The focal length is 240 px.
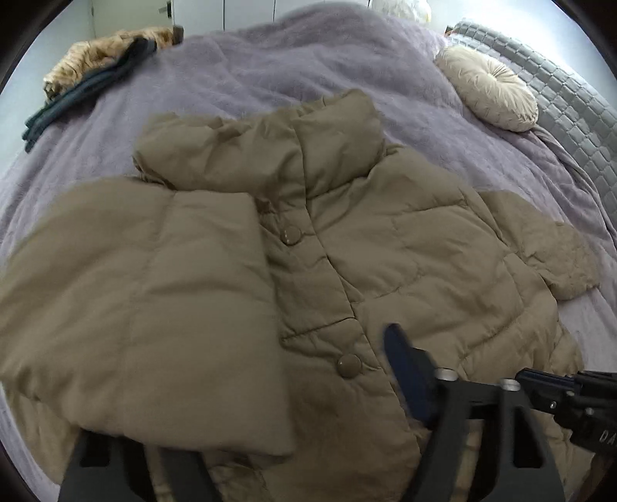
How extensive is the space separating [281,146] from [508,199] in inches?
10.93

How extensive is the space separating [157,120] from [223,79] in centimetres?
30.1

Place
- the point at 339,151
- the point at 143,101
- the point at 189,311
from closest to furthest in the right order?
the point at 189,311 → the point at 339,151 → the point at 143,101

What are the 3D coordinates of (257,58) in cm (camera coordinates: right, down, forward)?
(-12.0, -48.4, 41.0)

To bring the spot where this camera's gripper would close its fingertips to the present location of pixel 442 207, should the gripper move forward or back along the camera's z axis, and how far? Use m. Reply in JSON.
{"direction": "forward", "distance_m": 0.057}

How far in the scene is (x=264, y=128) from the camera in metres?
0.187

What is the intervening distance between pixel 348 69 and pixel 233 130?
39.6cm

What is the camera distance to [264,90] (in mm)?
343

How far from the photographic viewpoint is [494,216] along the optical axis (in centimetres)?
20.6

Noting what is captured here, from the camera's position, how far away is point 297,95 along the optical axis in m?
0.336

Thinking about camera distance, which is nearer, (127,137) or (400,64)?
(127,137)

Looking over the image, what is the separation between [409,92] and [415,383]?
54.8 centimetres

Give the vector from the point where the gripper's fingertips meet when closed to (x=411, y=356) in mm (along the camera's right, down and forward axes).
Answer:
(35, -2, -59)

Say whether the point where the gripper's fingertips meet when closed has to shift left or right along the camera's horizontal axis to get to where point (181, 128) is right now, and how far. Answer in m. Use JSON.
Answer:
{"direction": "left", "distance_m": 0.112}

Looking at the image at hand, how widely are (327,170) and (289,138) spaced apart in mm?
46

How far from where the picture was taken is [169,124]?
6.70 inches

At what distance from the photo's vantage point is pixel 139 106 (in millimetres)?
288

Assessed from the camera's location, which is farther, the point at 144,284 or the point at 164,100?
the point at 164,100

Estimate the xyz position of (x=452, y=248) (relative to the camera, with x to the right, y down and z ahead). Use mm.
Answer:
(117, -10, 167)

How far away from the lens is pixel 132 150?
235 mm

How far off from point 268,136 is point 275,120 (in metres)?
0.022

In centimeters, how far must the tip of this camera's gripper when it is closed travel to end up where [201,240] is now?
8.1

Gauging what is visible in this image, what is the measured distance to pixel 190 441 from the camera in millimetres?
67

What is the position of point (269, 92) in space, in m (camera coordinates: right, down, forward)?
(-0.067, -0.296, 0.340)

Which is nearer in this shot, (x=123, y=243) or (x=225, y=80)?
(x=123, y=243)

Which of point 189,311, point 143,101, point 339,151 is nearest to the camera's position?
point 189,311

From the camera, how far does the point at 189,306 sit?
11.2cm
